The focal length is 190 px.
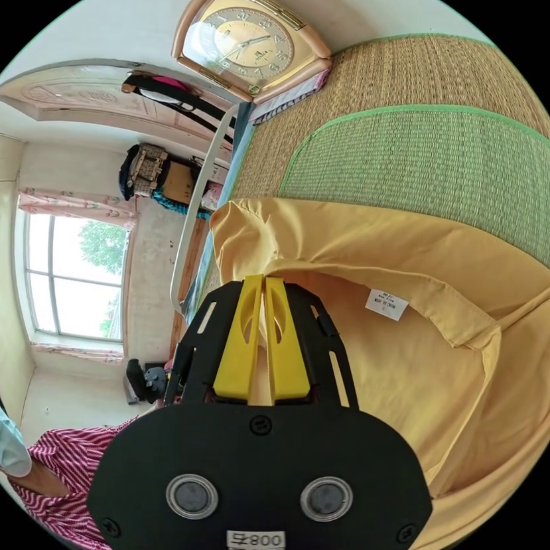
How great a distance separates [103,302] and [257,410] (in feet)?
12.94

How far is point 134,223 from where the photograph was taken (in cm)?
214.5

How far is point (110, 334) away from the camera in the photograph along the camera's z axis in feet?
8.70

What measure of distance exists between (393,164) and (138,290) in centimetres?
341.0

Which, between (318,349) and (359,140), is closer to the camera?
(318,349)

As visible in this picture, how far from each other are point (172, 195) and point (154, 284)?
163.4 centimetres

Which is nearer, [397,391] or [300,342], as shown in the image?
[300,342]

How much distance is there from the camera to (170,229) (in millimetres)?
2541

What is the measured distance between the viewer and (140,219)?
7.360 feet

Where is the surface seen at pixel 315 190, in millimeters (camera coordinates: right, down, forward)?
(78, -160, 331)

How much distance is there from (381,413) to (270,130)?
723 mm

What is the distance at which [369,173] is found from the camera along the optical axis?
9.69 inches

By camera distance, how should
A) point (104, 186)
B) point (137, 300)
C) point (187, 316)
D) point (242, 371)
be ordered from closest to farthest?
1. point (242, 371)
2. point (187, 316)
3. point (104, 186)
4. point (137, 300)

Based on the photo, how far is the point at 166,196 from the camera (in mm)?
1762

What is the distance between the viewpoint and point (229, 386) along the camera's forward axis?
0.191 ft

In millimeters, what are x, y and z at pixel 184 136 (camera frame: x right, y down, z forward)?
(-824, -1313, 1348)

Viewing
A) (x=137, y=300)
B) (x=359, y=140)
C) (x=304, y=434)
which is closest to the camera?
(x=304, y=434)

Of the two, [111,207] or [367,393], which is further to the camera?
[111,207]

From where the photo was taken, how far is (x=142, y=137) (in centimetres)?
122.1

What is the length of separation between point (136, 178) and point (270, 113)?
5.583ft

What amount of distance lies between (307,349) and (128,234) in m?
3.12

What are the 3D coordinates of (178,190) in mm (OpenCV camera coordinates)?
(-1083, -968, 1827)

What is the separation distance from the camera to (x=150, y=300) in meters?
2.73
